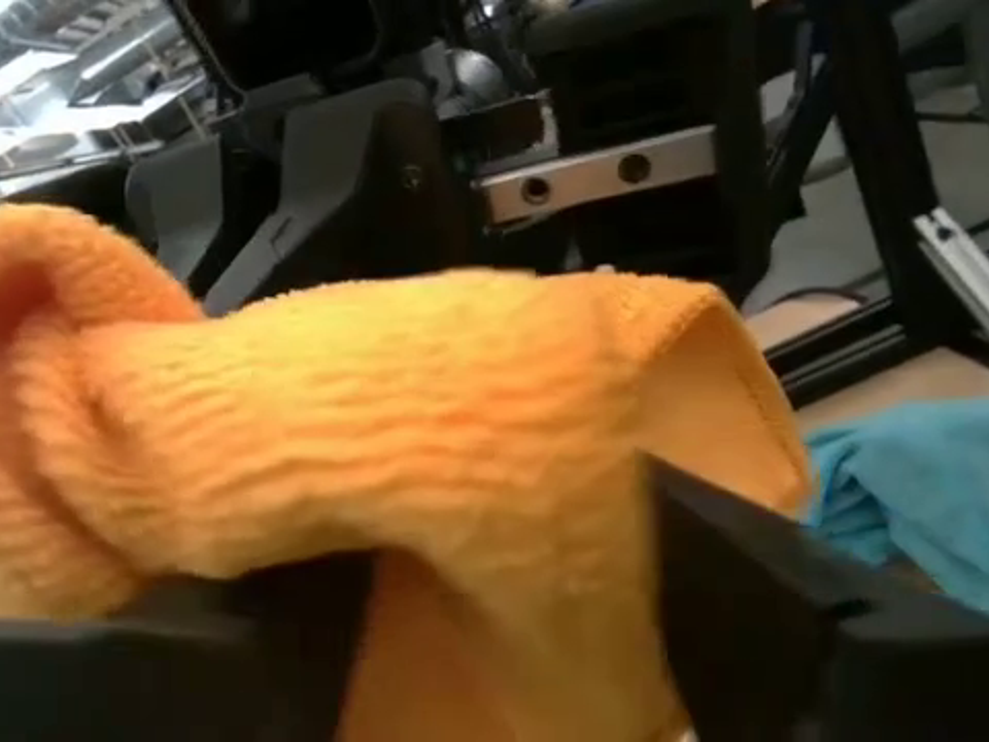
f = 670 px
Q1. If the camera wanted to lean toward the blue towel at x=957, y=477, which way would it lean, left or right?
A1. Right

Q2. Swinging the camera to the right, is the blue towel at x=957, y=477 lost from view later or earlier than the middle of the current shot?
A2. Later

